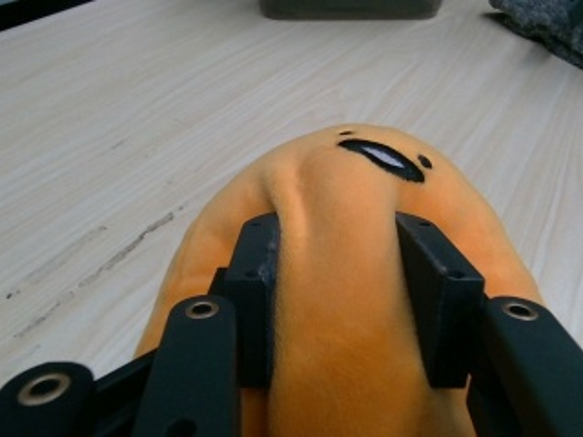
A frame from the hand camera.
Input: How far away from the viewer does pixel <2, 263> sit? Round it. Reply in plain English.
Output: The camera is 21 cm from pixel <2, 263>.
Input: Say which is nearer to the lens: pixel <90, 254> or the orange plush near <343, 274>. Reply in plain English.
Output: The orange plush near <343, 274>, I think.
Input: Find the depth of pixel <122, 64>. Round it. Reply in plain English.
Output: 36 cm or so.
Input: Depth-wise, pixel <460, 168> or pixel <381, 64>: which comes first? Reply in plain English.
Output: Pixel <460, 168>, by the look of it.
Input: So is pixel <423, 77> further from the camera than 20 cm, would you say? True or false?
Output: true
